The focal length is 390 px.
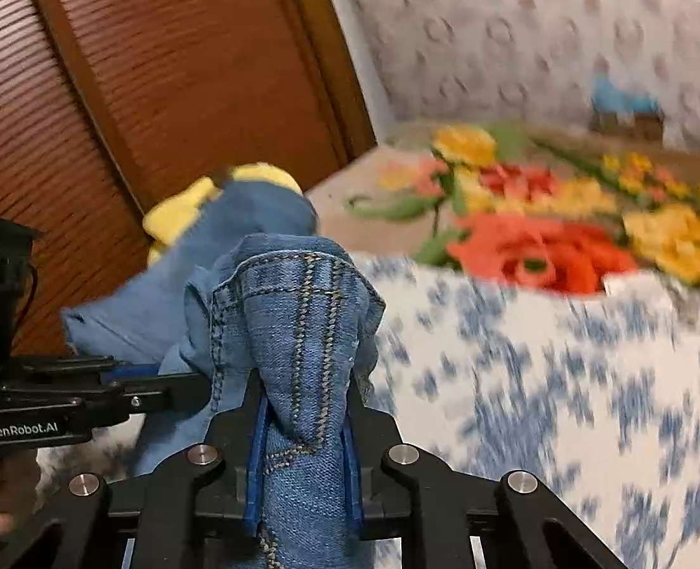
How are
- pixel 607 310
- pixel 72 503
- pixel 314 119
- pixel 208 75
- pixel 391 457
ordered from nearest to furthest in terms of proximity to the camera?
pixel 72 503
pixel 391 457
pixel 607 310
pixel 208 75
pixel 314 119

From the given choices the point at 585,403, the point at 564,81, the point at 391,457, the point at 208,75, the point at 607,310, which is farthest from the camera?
the point at 564,81

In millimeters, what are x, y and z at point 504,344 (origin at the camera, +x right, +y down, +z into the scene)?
(114, 43, 276)

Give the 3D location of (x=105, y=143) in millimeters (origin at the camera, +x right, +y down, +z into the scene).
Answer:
(-479, -287, 656)

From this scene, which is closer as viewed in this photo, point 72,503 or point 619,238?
point 72,503

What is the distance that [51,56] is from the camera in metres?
0.525

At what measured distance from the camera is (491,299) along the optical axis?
0.313 m

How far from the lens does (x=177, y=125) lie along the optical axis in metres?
0.783

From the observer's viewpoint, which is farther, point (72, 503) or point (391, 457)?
point (391, 457)

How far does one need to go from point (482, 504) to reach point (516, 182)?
3.241 ft

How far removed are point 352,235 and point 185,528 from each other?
79.6 cm

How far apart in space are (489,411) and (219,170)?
0.849 metres

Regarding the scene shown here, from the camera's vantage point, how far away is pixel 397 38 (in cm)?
172.6

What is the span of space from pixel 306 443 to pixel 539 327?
24.0 cm

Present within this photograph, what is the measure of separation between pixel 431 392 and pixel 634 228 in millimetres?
724

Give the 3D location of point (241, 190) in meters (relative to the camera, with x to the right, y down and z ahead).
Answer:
(-0.117, -0.103, 0.418)

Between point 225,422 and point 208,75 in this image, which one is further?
point 208,75

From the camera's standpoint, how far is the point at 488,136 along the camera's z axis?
113.1 cm

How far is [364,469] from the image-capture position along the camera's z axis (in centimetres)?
8.3

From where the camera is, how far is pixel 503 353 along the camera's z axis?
10.69 inches

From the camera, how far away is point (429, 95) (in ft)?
6.103

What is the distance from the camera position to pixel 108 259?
73.5 centimetres

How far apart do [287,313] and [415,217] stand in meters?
0.796
